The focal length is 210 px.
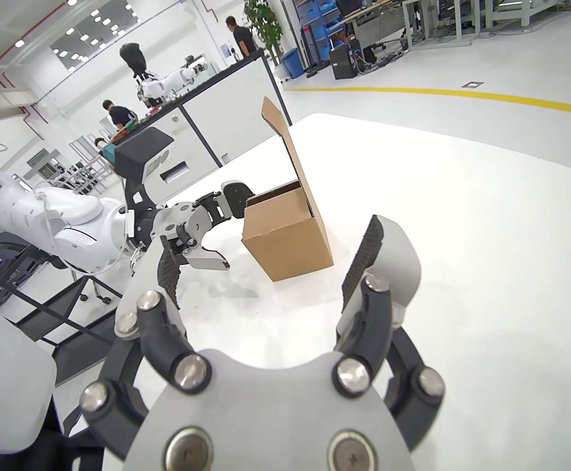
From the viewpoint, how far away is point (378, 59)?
3.094m

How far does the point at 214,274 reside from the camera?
33.7 centimetres

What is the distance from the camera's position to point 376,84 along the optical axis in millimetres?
2569

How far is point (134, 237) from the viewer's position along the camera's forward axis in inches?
11.16

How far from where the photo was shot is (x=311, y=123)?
0.617 meters

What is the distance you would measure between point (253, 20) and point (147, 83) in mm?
4759

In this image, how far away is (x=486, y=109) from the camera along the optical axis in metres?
1.362

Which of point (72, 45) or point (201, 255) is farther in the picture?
point (72, 45)

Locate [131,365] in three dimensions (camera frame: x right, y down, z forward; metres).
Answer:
(-0.049, 0.046, 0.072)

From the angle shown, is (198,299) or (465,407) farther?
(198,299)

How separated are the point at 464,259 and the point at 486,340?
7.2cm

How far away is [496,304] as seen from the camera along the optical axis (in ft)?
0.504

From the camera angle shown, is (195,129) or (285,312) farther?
(195,129)

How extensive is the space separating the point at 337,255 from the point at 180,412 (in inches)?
9.00

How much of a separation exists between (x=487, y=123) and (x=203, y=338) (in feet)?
6.509

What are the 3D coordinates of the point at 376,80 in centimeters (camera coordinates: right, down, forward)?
(135.2, -198.8, 266.0)

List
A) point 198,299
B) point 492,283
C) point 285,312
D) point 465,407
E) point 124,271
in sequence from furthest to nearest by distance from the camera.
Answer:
point 124,271, point 198,299, point 285,312, point 492,283, point 465,407

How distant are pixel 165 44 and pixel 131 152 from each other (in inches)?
240.97

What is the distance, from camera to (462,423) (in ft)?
0.397

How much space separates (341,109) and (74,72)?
5612 mm

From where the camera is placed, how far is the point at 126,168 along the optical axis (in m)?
0.224

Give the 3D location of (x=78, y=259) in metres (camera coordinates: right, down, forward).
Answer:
(-0.276, 0.039, 0.296)

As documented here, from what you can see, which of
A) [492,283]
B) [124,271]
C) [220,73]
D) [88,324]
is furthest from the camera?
[124,271]
